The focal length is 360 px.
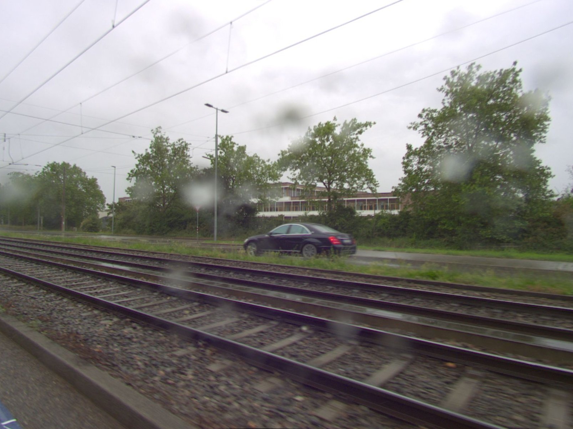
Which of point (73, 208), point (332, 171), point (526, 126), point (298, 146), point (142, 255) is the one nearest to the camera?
point (142, 255)

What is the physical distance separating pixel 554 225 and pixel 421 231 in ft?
27.9

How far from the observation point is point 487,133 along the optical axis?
26.4 m

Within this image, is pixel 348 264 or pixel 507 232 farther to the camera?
pixel 507 232

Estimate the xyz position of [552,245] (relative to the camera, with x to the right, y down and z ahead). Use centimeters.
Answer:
(1789, 205, 2537)

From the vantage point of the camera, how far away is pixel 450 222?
28.5 metres

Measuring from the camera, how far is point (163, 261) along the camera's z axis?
12803 millimetres

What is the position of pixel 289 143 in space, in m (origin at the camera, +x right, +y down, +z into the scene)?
(0.26, -6.10, 31.45)

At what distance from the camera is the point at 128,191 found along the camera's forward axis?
42.9m

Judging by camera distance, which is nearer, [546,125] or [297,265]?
[297,265]

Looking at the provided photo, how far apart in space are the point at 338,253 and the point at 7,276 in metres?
9.50

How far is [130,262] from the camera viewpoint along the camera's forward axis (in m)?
13.7

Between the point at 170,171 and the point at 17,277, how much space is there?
3709 cm

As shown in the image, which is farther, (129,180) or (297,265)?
(129,180)

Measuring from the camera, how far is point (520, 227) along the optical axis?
1028 inches

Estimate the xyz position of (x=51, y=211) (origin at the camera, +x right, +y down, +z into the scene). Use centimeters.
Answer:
(-5075, -59, 7373)

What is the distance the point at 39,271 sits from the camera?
1073 centimetres

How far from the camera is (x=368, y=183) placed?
33.5 metres

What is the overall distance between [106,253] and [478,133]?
26218 millimetres

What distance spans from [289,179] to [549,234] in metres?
21.8

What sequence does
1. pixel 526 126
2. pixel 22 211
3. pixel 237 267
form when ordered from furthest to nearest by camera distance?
pixel 22 211, pixel 526 126, pixel 237 267

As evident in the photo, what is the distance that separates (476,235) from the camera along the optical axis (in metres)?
27.5

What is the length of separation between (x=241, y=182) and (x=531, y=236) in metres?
24.7
